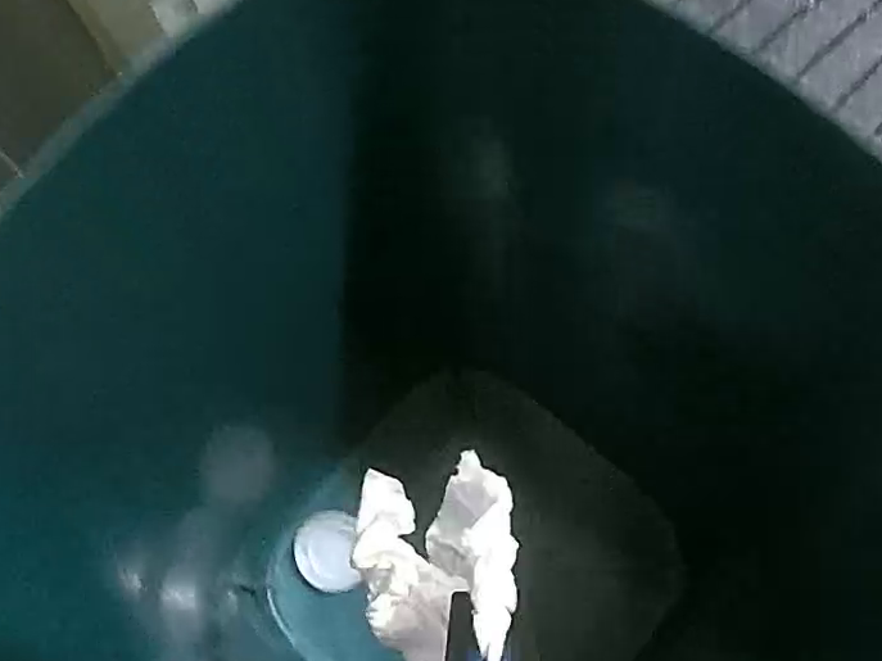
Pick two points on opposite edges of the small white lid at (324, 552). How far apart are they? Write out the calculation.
Actual size ≈ 4.1 cm
Opposite edges: (320, 513), (330, 593)
Apparent size = sqrt((330 - 320)^2 + (593 - 513)^2) = 81 px
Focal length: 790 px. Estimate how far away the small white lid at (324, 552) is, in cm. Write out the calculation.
Distance = focal length * actual size / apparent size = 790 * 4.1 / 81 = 40.0 cm
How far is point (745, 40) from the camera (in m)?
0.485
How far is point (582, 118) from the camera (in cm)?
20.1
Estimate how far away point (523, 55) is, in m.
0.191
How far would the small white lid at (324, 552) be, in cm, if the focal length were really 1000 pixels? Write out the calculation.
Distance = focal length * actual size / apparent size = 1000 * 4.1 / 81 = 50.6 cm
